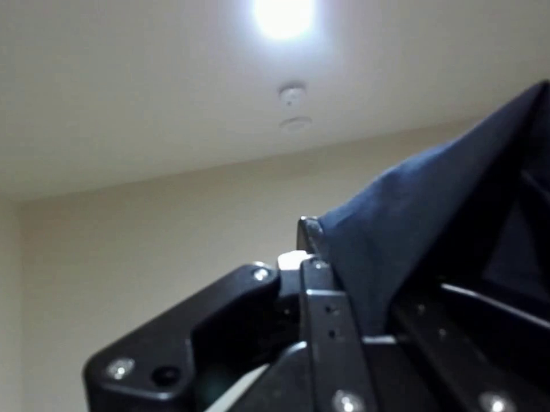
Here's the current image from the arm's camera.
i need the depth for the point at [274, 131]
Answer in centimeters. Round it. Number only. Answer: 238
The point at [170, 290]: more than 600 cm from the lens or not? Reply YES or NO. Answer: NO
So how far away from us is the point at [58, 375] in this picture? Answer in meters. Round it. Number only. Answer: 2.47
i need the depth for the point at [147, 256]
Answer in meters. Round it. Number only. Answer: 2.62
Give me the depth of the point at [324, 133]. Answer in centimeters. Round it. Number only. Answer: 251
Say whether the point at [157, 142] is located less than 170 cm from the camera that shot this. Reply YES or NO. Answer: NO
